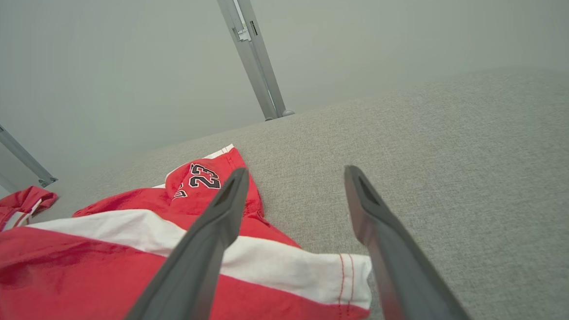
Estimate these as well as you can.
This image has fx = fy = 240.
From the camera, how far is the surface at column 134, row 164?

Roughly 45.2 centimeters.

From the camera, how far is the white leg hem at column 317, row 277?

Roughly 13.7 centimeters.

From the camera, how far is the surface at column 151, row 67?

Roughly 68.3 centimeters.

